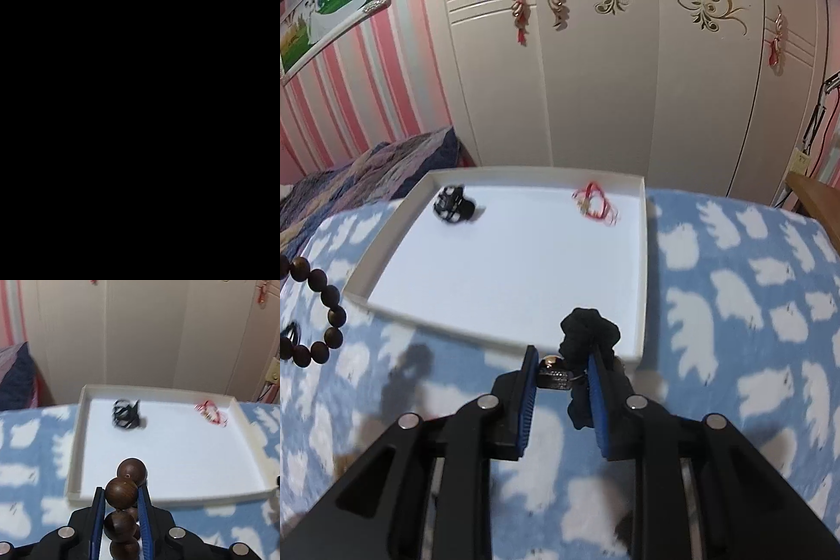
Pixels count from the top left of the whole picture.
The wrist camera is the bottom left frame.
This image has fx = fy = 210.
To fit around the black hair clip near x=126, y=414, the fingers should spread 46 mm.
Between the wardrobe near x=155, y=310 and the white tray near x=253, y=446, the one closer to the camera is the white tray.
